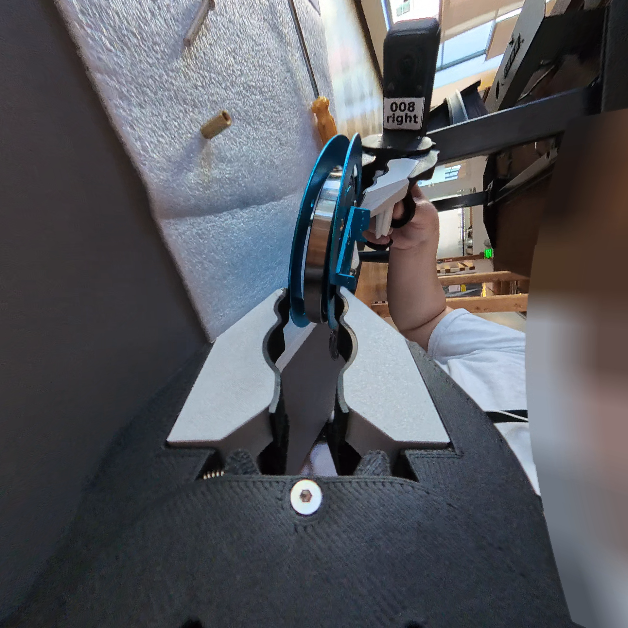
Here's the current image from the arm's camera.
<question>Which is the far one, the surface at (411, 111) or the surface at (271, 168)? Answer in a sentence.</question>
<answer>Comparing how far the surface at (411, 111) and the surface at (271, 168) are from the camera, the farther is the surface at (411, 111).</answer>
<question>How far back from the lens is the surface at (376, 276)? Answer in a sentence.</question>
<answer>From where the picture was taken, the surface at (376, 276) is about 4134 mm away.</answer>
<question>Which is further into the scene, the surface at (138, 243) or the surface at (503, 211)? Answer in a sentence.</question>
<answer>Of the surface at (138, 243) and the surface at (503, 211), the camera is farther from the surface at (503, 211).</answer>
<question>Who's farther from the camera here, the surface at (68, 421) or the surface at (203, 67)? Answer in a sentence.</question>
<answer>Ranking the surface at (68, 421) and the surface at (203, 67) by depth, the farther comes out as the surface at (203, 67).</answer>
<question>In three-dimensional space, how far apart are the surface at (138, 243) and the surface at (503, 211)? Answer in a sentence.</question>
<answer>The 3D distance between the surface at (138, 243) and the surface at (503, 211) comes to 1622 mm.</answer>
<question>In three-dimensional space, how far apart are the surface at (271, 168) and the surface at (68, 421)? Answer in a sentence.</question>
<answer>The actual distance between the surface at (271, 168) and the surface at (68, 421) is close to 181 mm.</answer>
